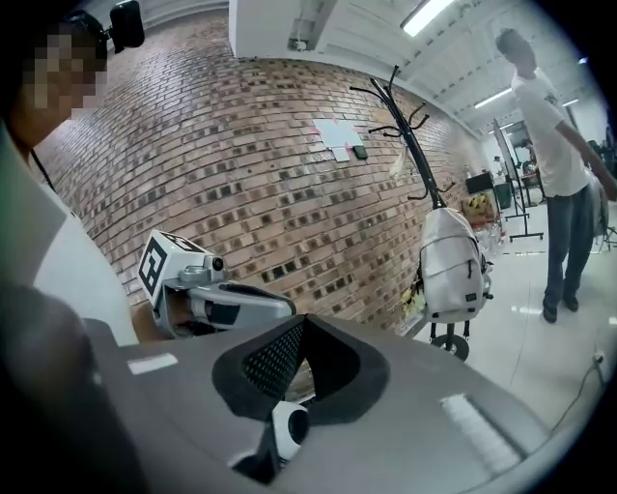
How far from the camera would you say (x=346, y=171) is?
29.46 inches

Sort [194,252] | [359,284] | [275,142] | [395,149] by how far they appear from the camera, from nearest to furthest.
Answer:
[194,252]
[275,142]
[359,284]
[395,149]

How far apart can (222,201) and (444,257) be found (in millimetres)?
963

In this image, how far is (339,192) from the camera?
28.81 inches

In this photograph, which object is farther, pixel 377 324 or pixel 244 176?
pixel 377 324

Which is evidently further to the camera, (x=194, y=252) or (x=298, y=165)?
(x=298, y=165)

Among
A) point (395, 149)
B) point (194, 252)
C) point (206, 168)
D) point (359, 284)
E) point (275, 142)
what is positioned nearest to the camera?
point (194, 252)

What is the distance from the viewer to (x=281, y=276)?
63.9cm

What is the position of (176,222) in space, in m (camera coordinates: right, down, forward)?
(-0.572, -0.102, 0.500)

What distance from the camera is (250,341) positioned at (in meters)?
0.07

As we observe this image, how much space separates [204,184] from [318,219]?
21.77 inches

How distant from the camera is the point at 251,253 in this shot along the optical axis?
601 millimetres

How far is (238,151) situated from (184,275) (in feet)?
2.27

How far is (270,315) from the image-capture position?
0.13 m

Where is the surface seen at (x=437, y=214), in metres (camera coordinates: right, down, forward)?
(0.547, -0.137, 0.488)

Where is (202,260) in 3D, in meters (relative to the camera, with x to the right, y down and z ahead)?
(-0.131, 0.017, 0.157)

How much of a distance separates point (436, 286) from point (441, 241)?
0.19 metres

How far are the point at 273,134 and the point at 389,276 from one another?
3.434ft

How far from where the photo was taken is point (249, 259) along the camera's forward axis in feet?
1.96

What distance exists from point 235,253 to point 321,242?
1.289 feet

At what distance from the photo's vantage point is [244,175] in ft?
1.94

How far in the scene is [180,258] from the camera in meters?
0.13

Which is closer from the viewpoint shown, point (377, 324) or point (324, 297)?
point (324, 297)
